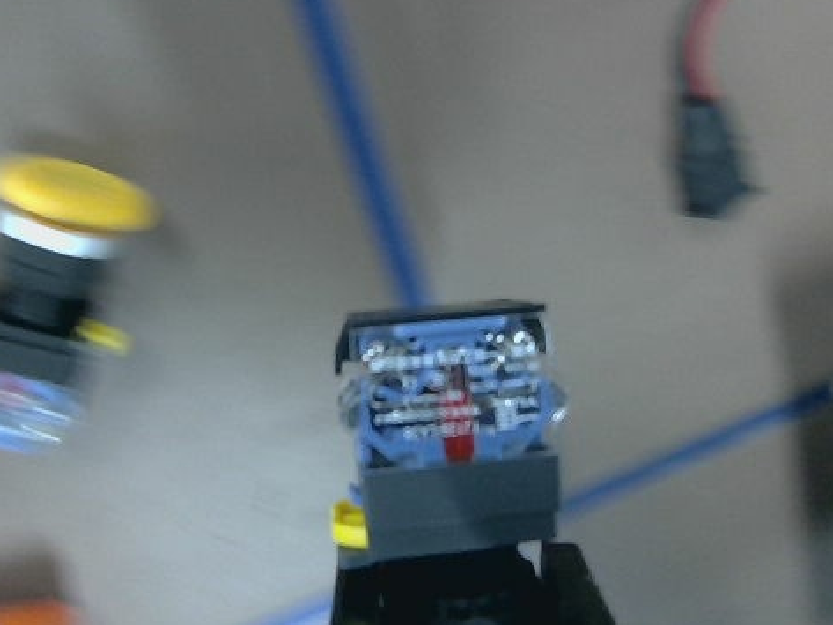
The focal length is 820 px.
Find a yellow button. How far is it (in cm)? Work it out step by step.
Position in the image: (66, 192)
Edges: (60, 224), (76, 162)
Apparent size = sqrt((76 - 60)^2 + (224 - 162)^2) = 64 px
Real size: about 1.8 cm
Distance = focal length * real size / apparent size = 820 * 1.8 / 64 = 23.1 cm
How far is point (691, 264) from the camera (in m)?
0.275
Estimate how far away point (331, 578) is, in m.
0.292
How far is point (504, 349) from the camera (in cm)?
13.3
